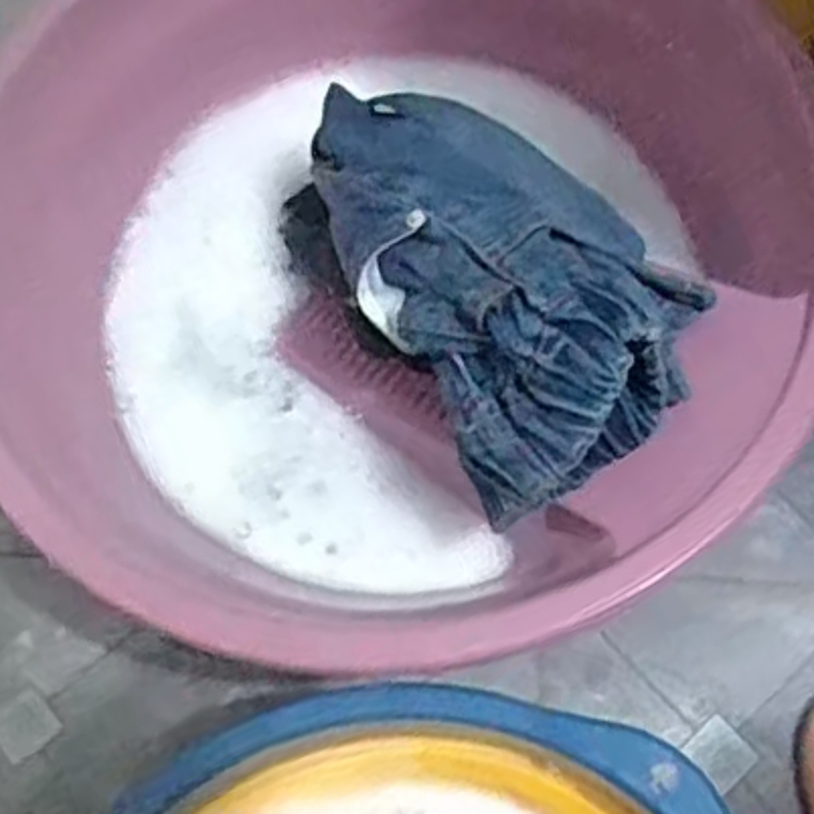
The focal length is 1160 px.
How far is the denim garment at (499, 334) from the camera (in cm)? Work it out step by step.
Opposite edges: (334, 82), (621, 459)
Physical size ≈ 24.2 cm
Size in the image = √((621 − 334)² + (459 − 82)²) = 474 px
Depth = focal length × physical size ÷ size in the image = 1160 × 24.2 ÷ 474 = 59.2 cm
